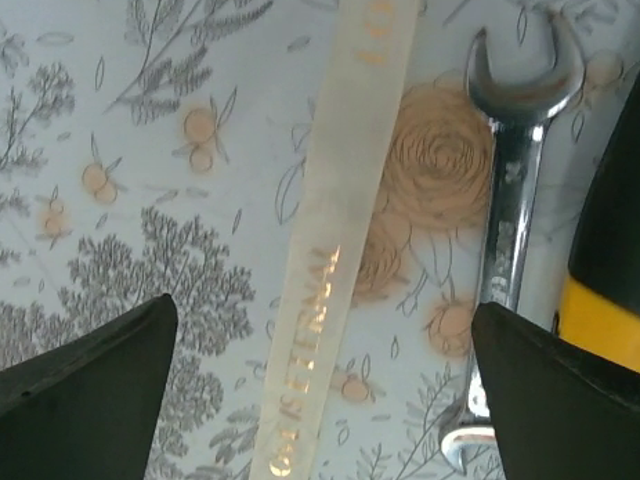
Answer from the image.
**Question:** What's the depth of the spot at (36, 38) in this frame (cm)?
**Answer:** Around 18.3 centimeters.

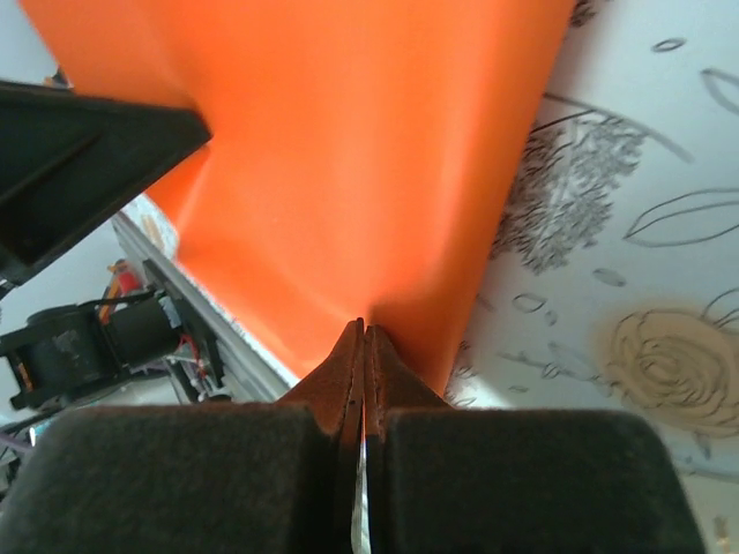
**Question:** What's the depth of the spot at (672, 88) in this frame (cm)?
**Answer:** Around 7.1 centimeters.

